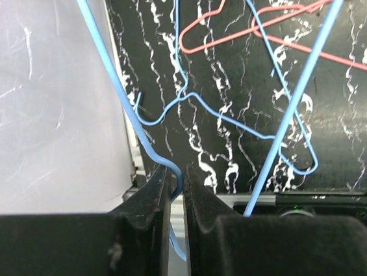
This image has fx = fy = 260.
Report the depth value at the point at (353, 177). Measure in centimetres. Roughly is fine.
About 37cm
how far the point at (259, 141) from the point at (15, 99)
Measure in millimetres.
About 330mm
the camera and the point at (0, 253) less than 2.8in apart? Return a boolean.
True
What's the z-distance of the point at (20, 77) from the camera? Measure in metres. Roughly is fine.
About 0.29m
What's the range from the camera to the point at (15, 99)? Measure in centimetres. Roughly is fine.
About 28cm
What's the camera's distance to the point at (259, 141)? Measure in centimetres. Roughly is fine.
About 39cm
